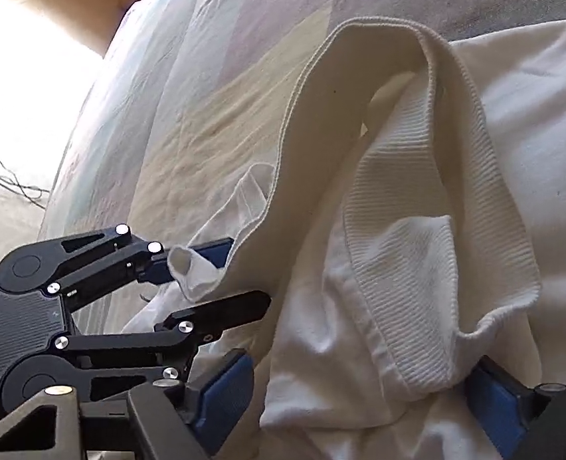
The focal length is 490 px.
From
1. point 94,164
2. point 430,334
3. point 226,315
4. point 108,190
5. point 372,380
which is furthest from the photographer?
point 94,164

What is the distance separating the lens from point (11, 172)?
6.052ft

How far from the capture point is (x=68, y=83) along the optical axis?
7.007 feet

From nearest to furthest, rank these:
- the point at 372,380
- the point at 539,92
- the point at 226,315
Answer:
the point at 372,380 < the point at 539,92 < the point at 226,315

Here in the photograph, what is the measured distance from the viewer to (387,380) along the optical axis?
0.496ft

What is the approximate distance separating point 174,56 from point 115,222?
0.890ft

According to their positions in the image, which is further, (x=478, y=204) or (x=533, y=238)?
(x=533, y=238)

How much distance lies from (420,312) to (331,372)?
0.049 metres

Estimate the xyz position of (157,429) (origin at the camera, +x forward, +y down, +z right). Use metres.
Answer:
(0.079, 0.034, -0.023)

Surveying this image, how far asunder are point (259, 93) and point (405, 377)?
0.324m

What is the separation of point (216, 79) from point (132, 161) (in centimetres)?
21.6

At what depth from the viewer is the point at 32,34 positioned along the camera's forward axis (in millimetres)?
2054

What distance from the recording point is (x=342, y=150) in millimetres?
185

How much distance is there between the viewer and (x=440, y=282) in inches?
5.41

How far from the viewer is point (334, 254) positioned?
178 mm

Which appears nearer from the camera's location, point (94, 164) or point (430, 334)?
point (430, 334)

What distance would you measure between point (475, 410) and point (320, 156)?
0.108m

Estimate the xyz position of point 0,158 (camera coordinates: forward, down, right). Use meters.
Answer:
(1.823, -0.301, -1.200)

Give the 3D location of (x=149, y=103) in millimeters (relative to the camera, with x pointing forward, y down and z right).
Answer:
(715, -190, -206)

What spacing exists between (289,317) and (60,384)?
0.115 m

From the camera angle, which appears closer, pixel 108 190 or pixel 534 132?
pixel 534 132

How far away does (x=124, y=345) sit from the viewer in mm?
222

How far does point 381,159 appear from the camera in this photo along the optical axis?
159 millimetres
